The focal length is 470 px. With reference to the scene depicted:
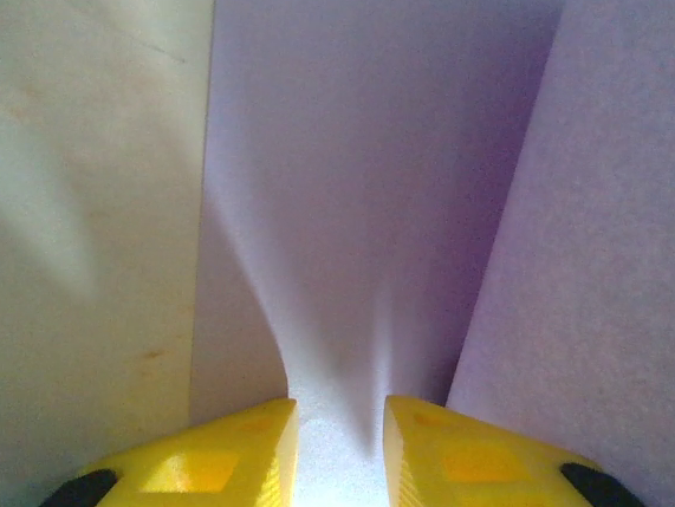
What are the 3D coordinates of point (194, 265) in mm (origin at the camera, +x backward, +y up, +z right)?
(-63, -2, -20)

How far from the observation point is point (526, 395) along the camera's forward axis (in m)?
0.081

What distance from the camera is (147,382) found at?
0.066 meters

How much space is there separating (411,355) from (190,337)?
0.213 feet

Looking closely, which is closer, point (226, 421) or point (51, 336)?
point (51, 336)

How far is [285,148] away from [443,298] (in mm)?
67

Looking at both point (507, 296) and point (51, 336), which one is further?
point (507, 296)

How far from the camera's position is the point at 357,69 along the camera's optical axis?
2.71 inches

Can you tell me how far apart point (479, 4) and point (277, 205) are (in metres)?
0.052

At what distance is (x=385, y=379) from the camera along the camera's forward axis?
113mm

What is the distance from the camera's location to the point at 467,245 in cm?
11.5

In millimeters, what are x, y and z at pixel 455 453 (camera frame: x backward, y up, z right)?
(-71, -30, 18)

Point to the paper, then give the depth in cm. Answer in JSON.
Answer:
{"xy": [363, 200], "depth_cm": 8.2}

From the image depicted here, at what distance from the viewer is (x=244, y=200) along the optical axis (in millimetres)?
65

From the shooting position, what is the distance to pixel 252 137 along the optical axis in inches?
2.42

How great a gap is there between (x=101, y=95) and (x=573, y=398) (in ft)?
0.245

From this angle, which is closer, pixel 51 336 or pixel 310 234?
pixel 51 336

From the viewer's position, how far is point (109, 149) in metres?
0.050
